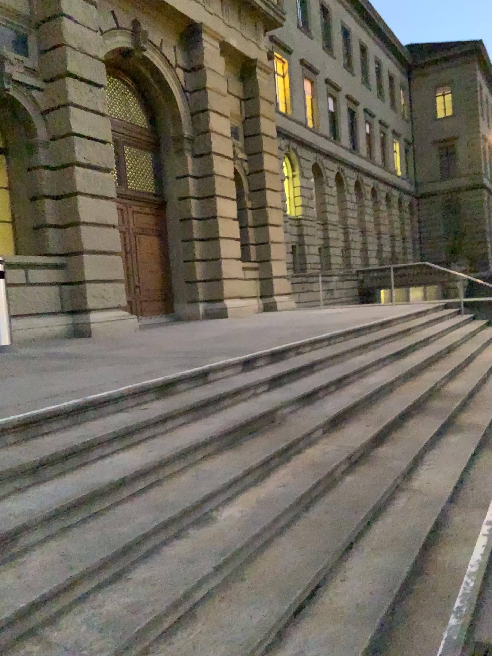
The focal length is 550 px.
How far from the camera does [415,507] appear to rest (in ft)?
11.2

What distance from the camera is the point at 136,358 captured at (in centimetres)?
474

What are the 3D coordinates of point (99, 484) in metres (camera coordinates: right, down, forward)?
(-0.72, 0.81, 2.69)

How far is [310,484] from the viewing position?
335 cm

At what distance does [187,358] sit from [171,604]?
2.66 m

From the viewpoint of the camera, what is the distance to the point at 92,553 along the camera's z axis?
2.27 metres

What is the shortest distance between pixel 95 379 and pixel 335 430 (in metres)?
1.86

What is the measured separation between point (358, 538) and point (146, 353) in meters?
2.62

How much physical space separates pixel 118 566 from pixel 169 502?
1.68 feet

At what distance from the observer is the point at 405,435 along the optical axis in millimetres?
4520

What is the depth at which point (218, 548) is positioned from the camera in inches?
97.1

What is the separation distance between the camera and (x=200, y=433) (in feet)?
11.4

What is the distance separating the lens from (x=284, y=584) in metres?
2.40

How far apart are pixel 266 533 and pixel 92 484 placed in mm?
913

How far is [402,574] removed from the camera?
2.72 metres

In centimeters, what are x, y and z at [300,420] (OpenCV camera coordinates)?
(41, 74, 405)

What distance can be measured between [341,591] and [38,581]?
1.34 m

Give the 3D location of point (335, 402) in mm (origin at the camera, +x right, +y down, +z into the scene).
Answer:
(736, 661, 4422)
